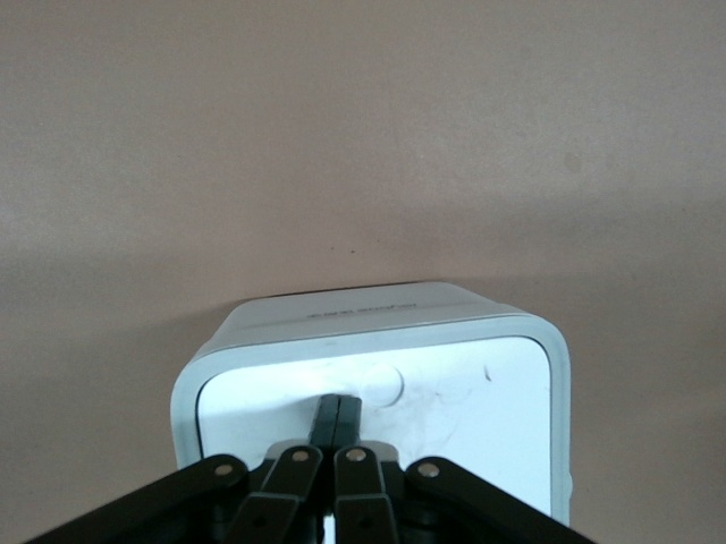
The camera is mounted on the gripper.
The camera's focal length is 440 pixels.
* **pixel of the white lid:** [477, 397]
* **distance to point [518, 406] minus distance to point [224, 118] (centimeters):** -8.1
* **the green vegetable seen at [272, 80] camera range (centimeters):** not in this picture
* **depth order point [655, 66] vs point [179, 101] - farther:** point [655, 66]
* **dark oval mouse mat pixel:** no dark oval mouse mat in view
